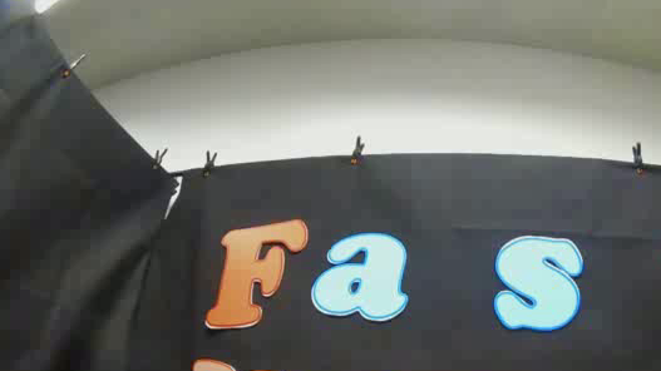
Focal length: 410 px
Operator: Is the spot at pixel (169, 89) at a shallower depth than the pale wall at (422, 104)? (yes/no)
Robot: no
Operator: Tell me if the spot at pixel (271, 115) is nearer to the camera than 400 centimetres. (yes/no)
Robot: yes
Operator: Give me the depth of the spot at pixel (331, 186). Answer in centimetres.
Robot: roughly 116.5 centimetres
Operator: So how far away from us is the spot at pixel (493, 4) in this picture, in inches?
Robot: roughly 75.2 inches
